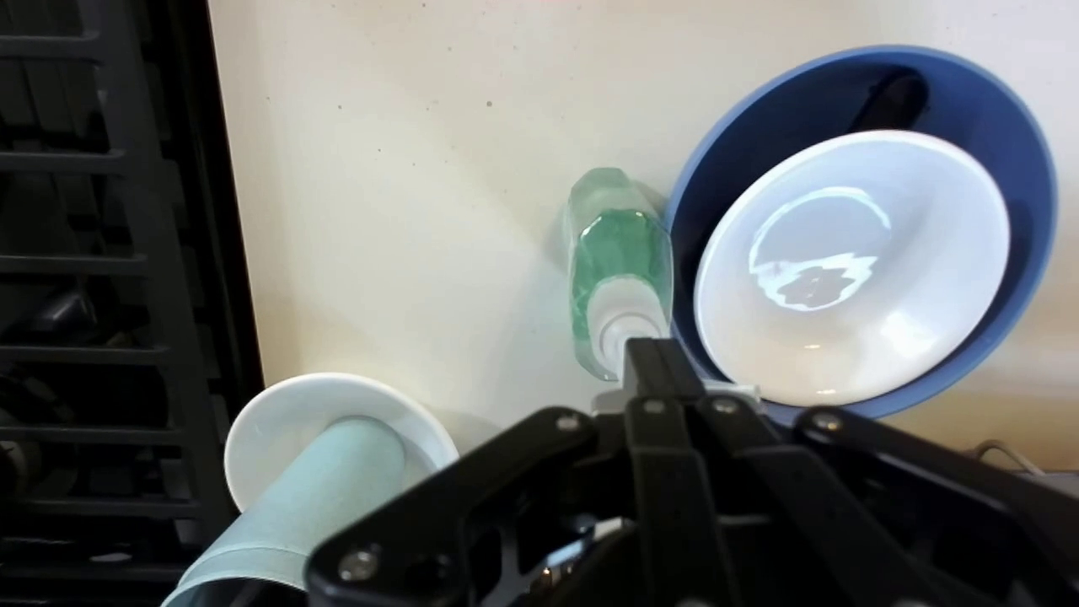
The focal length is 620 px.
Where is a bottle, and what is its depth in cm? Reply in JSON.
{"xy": [616, 234], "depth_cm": 23.8}
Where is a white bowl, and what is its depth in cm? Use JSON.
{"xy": [856, 258], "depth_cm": 30.6}
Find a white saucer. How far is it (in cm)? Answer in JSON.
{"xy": [293, 410], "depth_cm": 35.8}
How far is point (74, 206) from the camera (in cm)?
34.2
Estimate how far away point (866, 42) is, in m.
0.30
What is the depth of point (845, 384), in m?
0.31
